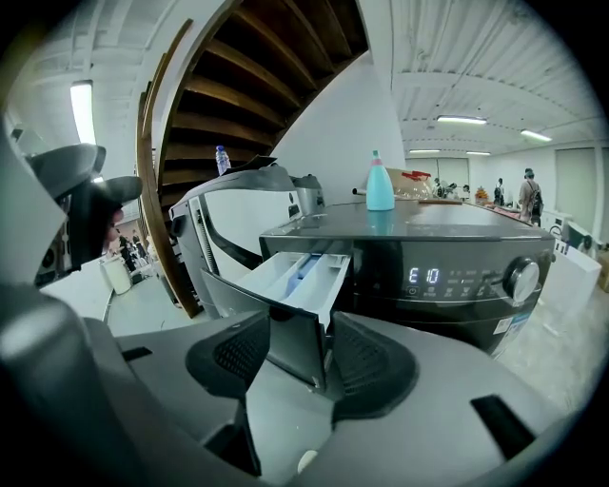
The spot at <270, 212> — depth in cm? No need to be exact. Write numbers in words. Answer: Fifty-six centimetres.
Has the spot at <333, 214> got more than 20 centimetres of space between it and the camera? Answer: Yes.
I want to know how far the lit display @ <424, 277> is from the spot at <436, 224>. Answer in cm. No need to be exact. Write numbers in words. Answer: Ten centimetres.
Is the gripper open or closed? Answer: Partly open
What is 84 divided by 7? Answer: 84 divided by 7 is 12.
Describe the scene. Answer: A gripper is in front of a dark appliance with a control panel, a knob and a pulled-out compartment, and a turquoise bottle stands on top. A curved wooden staircase rises behind it. The large white room has ceiling lights, and people are visible in the background.
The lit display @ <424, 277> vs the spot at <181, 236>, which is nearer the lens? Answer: The lit display @ <424, 277>.
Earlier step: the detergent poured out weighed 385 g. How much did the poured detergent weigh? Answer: 385 g
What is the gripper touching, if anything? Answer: The gripper's jaws appear to be at the front edge of a pulled-out drawer with a dark front.
